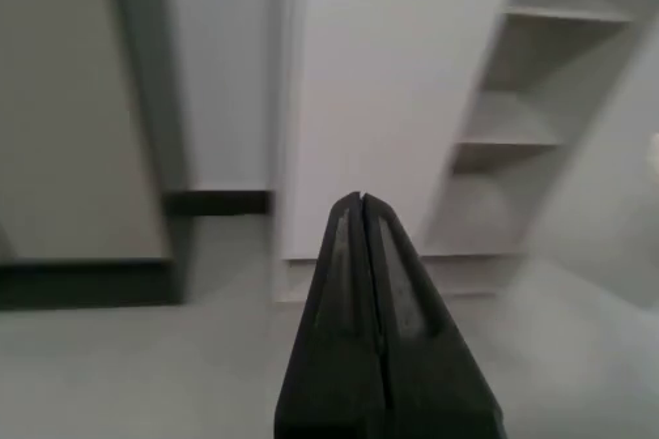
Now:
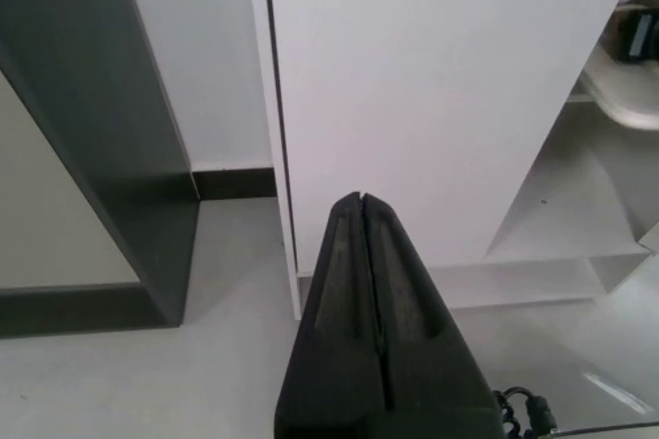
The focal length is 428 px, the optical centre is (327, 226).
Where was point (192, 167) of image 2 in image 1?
[193, 187]
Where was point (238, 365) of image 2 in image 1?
[230, 336]
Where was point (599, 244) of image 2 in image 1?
[494, 248]
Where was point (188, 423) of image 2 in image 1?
[191, 377]
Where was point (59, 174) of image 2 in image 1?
[135, 171]
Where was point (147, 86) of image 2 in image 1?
[175, 121]
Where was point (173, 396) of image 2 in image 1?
[178, 357]
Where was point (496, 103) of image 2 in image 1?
[416, 142]
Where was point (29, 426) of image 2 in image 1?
[59, 379]
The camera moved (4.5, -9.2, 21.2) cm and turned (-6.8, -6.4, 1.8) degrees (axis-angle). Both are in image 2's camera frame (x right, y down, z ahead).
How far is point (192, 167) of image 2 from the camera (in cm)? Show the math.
In image 1: (193, 187)
Lens distortion: small
With the camera's turn undone = (193, 187) rotated by (6.8, 6.4, -1.8) degrees = (240, 140)
Disparity in x = 240 − 192 = 48 px
Pixels from centre = 240 − 327 = -87 px
Depth = (focal length × move right − pixels from centre × move ahead) / disparity = (428 × 4.5 − (-87) × 21.2) / 48 = (1926 − (-1844.4)) / 48 = 3770.4 / 48 = 78.5 cm
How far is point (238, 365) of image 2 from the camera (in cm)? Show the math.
In image 1: (230, 336)
Lens distortion: small
With the camera's turn undone = (230, 336) rotated by (6.8, 6.4, -1.8) degrees = (283, 284)
Disparity in y = 284 − 365 = -81 px
Pixels from centre = 284 − 226 = 58 px
Depth = (focal length × move down − pixels from centre × move ahead) / disparity = (428 × (-9.2) − 58 × 21.2) / (-81) = (-3937.6 − 1229.6) / (-81) = -5167.2 / (-81) = 63.8 cm
